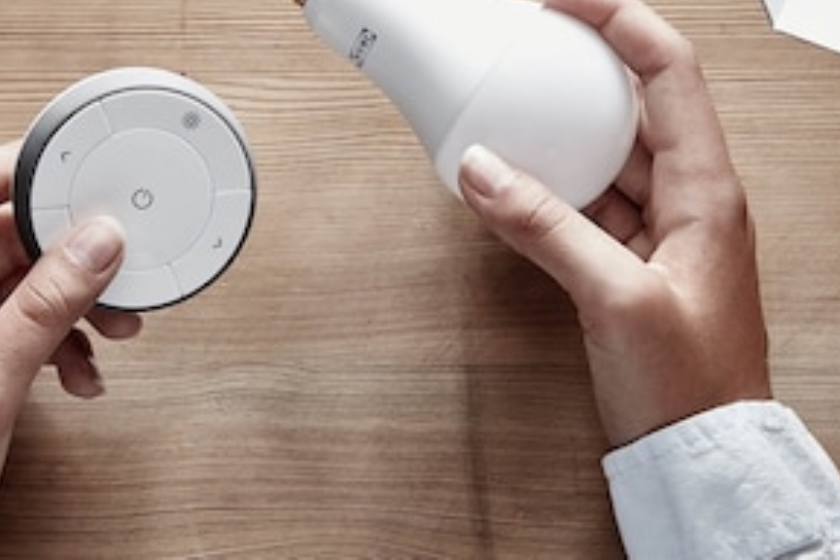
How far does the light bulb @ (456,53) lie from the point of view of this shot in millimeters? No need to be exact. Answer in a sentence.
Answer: The distance between the lens and the light bulb @ (456,53) is 737 millimeters.
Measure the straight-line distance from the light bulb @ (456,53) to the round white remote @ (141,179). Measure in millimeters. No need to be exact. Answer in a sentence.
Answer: From the light bulb @ (456,53) to the round white remote @ (141,179) it is 92 millimeters.
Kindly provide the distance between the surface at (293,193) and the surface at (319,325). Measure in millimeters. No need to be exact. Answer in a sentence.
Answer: Going straight from the surface at (293,193) to the surface at (319,325) covers 39 millimeters.
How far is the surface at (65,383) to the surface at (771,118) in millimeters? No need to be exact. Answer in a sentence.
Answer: From the surface at (65,383) to the surface at (771,118) it is 219 millimeters.
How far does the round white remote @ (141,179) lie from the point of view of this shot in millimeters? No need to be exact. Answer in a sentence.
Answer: Looking through the camera, the round white remote @ (141,179) is about 753 millimeters away.
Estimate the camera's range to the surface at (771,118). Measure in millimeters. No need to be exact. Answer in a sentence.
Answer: The surface at (771,118) lies at roughly 821 millimeters from the camera.
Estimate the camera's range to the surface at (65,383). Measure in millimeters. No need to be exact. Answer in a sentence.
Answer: Measured from the camera, the surface at (65,383) is 797 millimeters away.
